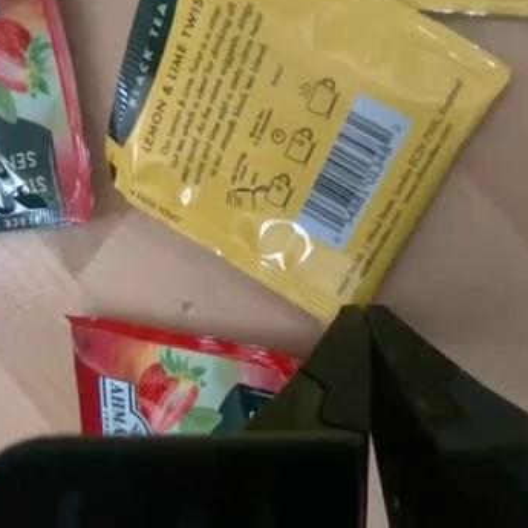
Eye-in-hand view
Input: If a pointer moved straight across the picture from left to right, would it pass the face-down yellow sachet at [322, 296] before the red sachet at [178, 389]?
Output: No.
Input: If the red sachet at [178, 389] is going to bump into the face-down yellow sachet at [322, 296] by moving sideways, it has to move which way in the picture, right or left?
Output: Right.
Input: If this image loads line by line from the bottom up, which of the red sachet at [178, 389] or the face-down yellow sachet at [322, 296] appears on screen first?
Output: The red sachet.
